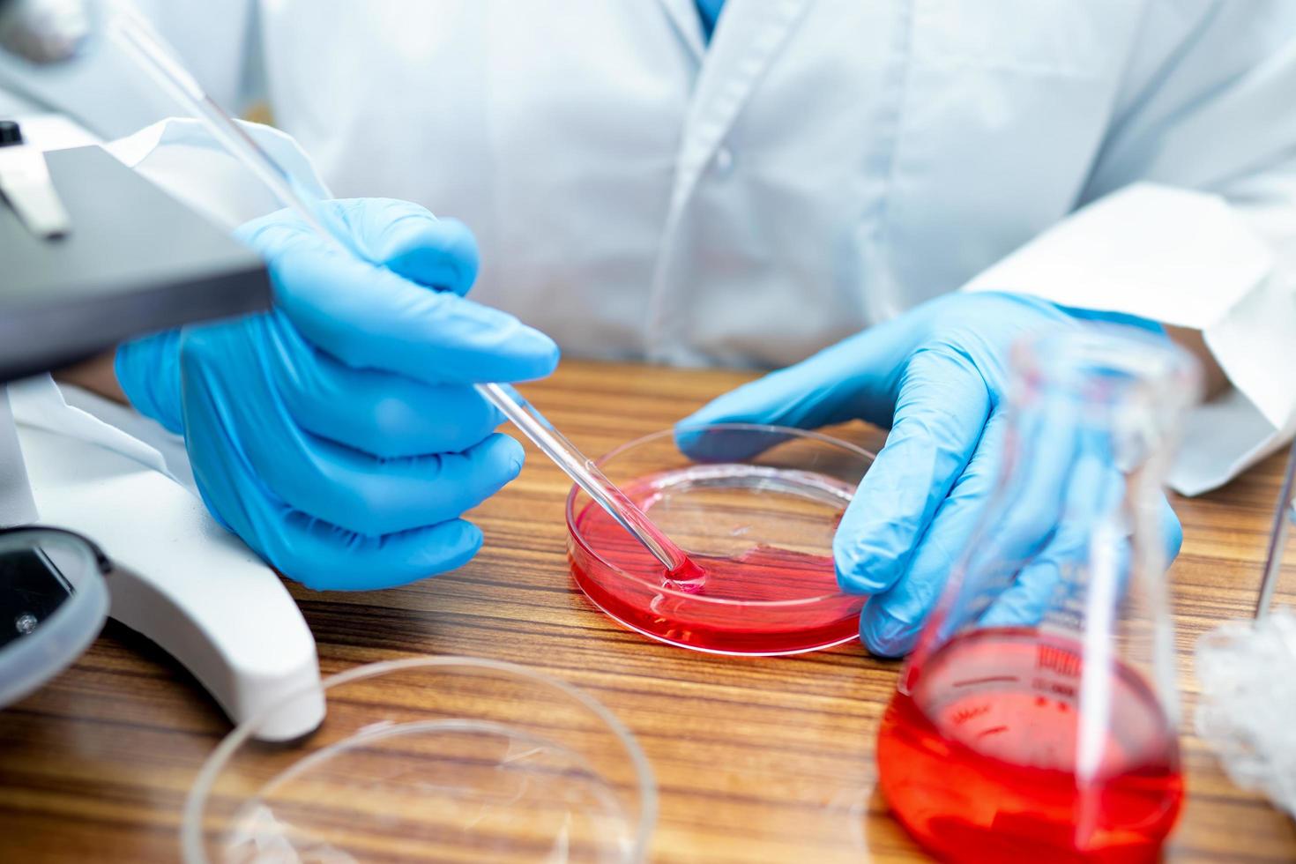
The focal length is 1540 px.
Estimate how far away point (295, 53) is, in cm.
61.7
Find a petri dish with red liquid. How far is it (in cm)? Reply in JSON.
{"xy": [725, 538], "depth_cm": 46.2}
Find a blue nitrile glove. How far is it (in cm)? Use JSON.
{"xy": [921, 449], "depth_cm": 43.7}
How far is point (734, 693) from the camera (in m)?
0.396
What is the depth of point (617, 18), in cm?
60.3
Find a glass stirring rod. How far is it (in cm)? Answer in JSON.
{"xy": [301, 204], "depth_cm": 41.1}
